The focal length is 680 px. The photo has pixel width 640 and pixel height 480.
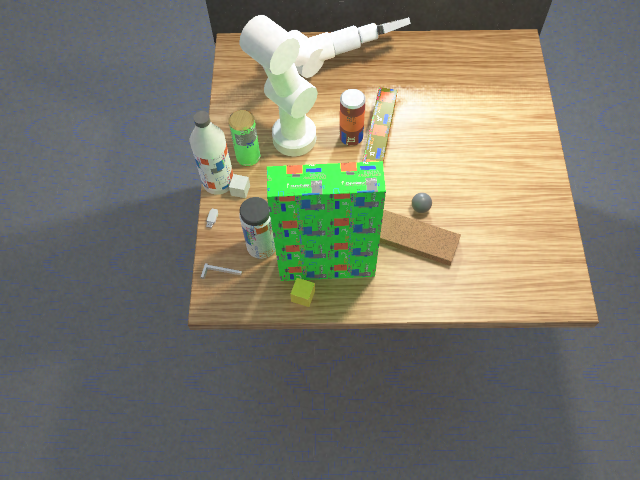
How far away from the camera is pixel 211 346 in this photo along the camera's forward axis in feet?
6.443

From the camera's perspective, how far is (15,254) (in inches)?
83.44

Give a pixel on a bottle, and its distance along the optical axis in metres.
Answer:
(211, 154), 1.317 metres

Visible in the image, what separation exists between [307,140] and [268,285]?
0.339 metres

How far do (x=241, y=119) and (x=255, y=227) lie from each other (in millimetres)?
253

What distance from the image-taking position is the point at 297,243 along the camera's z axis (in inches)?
47.50

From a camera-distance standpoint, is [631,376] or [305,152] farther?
[631,376]

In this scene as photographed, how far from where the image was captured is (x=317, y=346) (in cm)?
195.8

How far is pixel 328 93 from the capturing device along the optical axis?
61.82 inches

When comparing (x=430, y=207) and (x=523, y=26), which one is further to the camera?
(x=523, y=26)

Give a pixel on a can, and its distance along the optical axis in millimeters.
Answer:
[244,137], 1382 millimeters

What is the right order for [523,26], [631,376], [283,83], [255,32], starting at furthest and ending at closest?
[631,376] > [523,26] > [283,83] > [255,32]

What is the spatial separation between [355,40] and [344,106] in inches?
8.31

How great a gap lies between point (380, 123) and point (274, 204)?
1.599 ft

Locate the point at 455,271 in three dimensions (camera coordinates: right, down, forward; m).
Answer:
(0.270, 0.063, 1.347)

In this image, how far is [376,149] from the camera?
144.8 centimetres

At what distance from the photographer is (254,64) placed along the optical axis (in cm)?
161.7

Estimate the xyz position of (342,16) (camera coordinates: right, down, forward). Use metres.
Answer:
(0.054, -0.536, 1.620)

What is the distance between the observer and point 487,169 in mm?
1462
